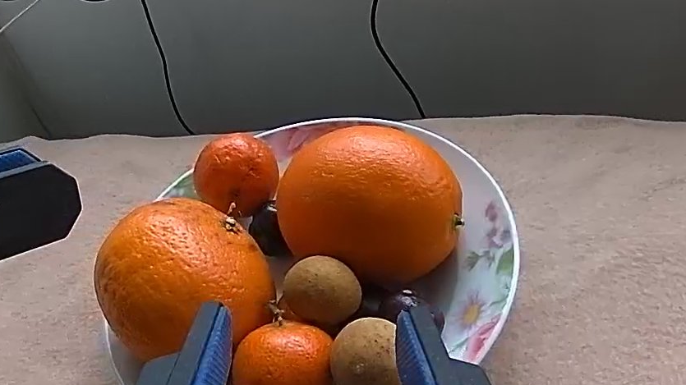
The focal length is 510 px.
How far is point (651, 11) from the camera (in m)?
0.326
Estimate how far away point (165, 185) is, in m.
0.319
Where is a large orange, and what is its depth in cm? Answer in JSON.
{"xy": [175, 254], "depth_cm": 16.8}
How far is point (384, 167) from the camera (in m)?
0.181
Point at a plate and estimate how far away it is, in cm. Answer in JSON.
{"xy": [471, 285], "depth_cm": 18.4}
